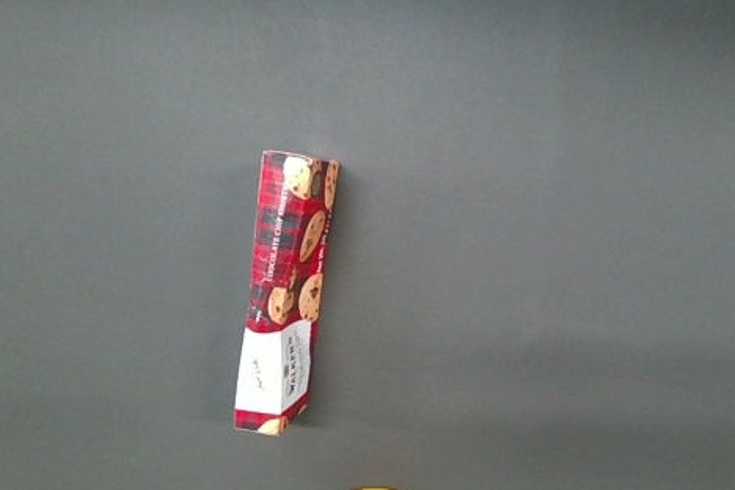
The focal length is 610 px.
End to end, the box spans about 22.2 cm.
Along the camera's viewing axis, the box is 46.1 cm out.
